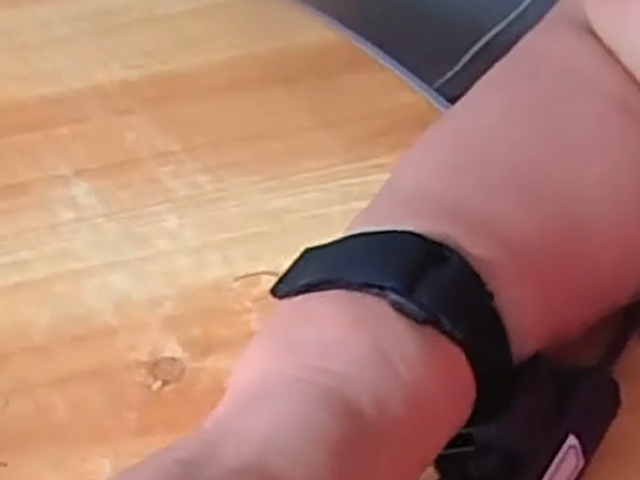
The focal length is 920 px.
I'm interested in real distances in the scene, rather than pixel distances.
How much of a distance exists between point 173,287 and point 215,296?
0.018 metres

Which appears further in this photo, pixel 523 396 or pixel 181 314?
pixel 181 314

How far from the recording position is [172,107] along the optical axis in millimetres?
443

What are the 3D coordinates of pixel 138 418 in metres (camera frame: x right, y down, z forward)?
(-0.065, 0.064, 0.325)

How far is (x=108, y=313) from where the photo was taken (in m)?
0.359

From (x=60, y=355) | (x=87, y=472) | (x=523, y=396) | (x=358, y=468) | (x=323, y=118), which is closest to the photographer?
(x=358, y=468)

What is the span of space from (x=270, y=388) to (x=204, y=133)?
0.706 ft

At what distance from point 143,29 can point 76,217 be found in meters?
0.136

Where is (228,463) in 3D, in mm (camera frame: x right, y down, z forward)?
(-21, 51, 207)

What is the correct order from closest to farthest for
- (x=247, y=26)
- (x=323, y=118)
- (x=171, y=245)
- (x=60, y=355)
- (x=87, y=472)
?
(x=87, y=472) → (x=60, y=355) → (x=171, y=245) → (x=323, y=118) → (x=247, y=26)

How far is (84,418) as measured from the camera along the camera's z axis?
1.075ft

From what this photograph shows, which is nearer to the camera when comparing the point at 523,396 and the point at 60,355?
the point at 523,396

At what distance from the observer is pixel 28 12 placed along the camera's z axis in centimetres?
51.1

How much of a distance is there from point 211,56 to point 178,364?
0.189 meters

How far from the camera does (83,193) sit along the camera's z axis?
0.408 meters

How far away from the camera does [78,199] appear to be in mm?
405

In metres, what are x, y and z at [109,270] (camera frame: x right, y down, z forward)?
(-0.086, 0.013, 0.374)

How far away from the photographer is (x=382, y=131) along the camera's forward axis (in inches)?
16.46

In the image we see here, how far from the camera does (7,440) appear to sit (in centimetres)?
32.4

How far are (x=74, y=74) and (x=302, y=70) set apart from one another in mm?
115

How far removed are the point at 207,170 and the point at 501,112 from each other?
148 millimetres

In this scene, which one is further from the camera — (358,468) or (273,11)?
(273,11)

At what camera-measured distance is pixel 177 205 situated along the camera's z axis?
0.397 m
